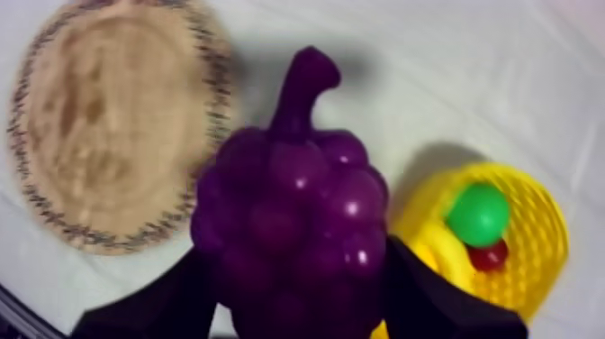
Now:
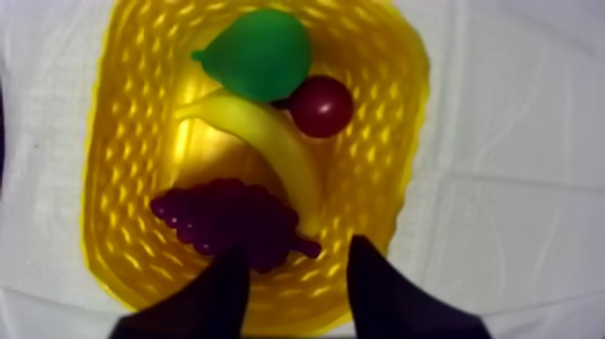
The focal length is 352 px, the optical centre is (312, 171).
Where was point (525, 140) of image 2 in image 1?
[575, 292]
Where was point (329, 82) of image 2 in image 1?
[502, 241]
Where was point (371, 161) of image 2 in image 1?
[509, 297]
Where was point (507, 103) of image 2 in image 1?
[574, 266]
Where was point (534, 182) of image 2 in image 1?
[569, 320]
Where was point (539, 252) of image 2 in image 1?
out of view
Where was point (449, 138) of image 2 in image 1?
hidden
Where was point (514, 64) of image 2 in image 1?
[588, 241]
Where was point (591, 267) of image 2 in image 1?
out of view
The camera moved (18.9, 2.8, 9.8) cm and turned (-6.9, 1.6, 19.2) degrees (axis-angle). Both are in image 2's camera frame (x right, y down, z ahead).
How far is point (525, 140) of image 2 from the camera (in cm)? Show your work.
Match in image 1: (575, 292)
Lens distortion: too large to triangulate
Depth by eye ≈ 31.3 cm
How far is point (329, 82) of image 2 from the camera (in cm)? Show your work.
Match in image 1: (502, 241)
Lens distortion: too large to triangulate
Depth by eye ≈ 23.8 cm
